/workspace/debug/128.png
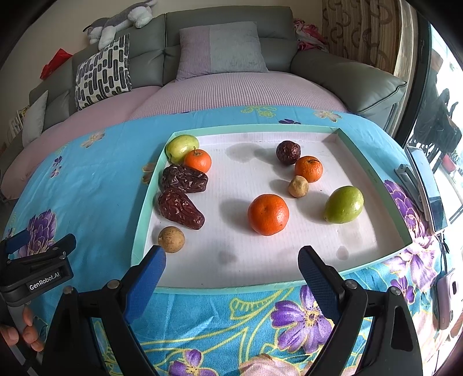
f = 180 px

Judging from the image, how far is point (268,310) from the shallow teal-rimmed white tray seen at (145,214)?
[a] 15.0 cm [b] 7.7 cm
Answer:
[a]
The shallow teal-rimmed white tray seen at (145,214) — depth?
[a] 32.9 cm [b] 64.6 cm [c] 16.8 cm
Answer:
[c]
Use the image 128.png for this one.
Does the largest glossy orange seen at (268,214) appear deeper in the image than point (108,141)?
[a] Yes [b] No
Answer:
[b]
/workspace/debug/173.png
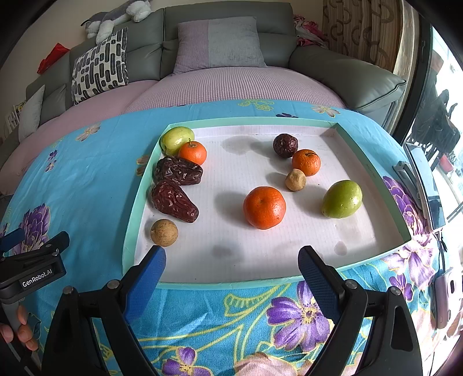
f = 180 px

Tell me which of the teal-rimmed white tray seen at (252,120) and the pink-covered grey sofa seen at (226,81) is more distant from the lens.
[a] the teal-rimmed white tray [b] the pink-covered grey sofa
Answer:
[b]
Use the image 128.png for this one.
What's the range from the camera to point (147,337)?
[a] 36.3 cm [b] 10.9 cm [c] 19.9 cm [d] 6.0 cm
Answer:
[b]
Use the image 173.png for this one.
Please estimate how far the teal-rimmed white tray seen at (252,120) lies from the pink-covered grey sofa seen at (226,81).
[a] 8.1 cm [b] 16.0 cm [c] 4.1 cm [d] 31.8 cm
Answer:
[d]
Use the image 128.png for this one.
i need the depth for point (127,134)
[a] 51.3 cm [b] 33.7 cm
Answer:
[b]
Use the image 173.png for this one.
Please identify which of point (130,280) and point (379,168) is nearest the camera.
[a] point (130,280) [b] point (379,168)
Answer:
[a]
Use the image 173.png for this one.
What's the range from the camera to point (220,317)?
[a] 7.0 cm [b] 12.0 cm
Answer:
[b]
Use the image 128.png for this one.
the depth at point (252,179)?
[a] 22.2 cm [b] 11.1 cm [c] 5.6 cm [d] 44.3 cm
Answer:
[a]
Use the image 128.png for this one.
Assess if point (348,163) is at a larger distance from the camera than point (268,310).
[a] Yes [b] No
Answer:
[a]
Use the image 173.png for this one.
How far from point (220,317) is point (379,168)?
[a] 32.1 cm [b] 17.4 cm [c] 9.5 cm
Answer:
[a]
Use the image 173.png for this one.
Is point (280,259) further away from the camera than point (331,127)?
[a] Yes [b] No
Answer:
[b]
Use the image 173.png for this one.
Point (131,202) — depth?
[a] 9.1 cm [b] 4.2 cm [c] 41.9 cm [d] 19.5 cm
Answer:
[d]
